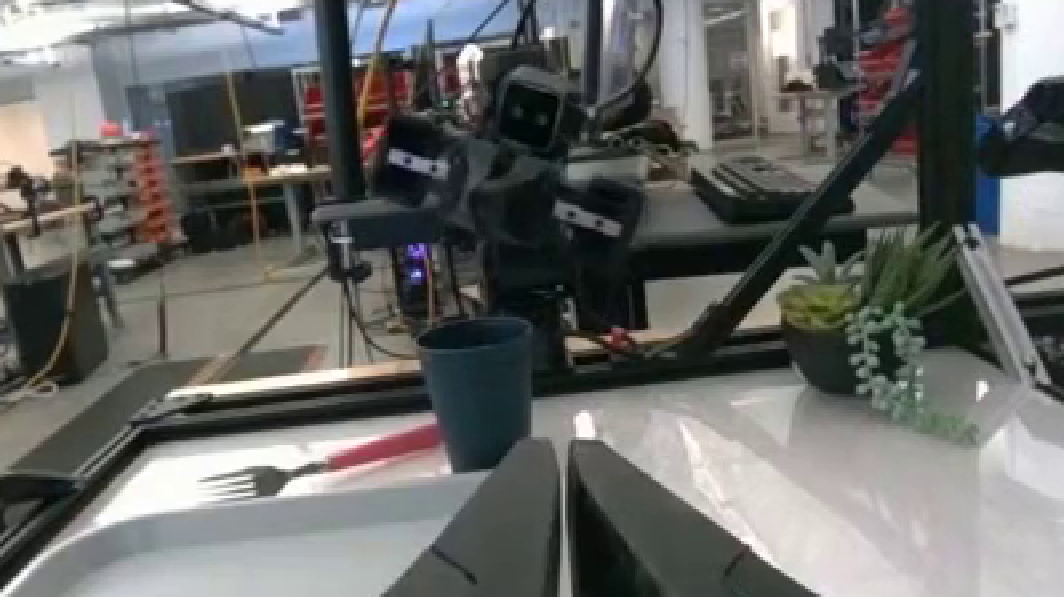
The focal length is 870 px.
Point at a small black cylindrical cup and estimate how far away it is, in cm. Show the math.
Pixel: (478, 355)
Edges: (434, 401), (529, 385)
Apparent size = √((529 − 434)² + (401 − 385)²) = 96 px
Physical size ≈ 6.2 cm
Depth = focal length × physical size ÷ apparent size = 870 × 6.2 ÷ 96 = 56.2 cm
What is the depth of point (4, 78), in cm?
448.7
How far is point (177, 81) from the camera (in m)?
4.592
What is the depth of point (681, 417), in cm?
60.3
